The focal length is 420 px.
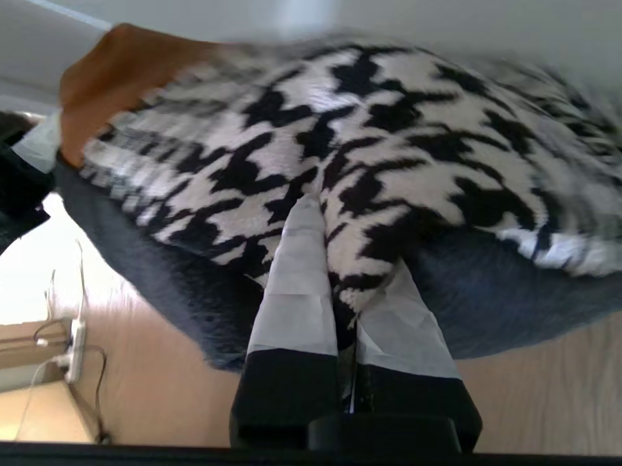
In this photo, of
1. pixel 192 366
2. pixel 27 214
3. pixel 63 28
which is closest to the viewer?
pixel 27 214

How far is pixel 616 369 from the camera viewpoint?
38.5 centimetres

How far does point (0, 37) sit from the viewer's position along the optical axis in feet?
1.357

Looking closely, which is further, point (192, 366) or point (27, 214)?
point (192, 366)

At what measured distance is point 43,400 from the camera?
138.4cm

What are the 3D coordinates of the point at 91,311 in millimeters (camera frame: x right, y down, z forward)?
(-728, 261, 1351)

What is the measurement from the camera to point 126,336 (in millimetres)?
1150

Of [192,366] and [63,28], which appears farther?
[192,366]

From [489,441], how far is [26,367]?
1516mm

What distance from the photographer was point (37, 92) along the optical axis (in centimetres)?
45.2

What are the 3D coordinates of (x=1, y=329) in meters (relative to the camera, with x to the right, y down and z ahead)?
(-1.081, 0.338, 1.402)

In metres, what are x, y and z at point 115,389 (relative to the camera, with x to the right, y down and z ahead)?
(-0.573, 0.458, 1.195)

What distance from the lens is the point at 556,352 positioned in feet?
1.372

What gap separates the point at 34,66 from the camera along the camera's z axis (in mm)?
442

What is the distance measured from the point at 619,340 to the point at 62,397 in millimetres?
1626

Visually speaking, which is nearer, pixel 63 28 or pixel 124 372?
pixel 63 28

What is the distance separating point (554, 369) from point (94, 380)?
135.3cm

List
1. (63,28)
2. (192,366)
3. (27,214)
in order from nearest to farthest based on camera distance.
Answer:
(27,214), (63,28), (192,366)

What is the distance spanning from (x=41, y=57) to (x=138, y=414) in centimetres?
94.7

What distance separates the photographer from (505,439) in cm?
45.0

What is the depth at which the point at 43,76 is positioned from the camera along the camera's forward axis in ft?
1.478

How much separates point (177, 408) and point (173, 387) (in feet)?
0.154

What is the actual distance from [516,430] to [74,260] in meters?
1.506
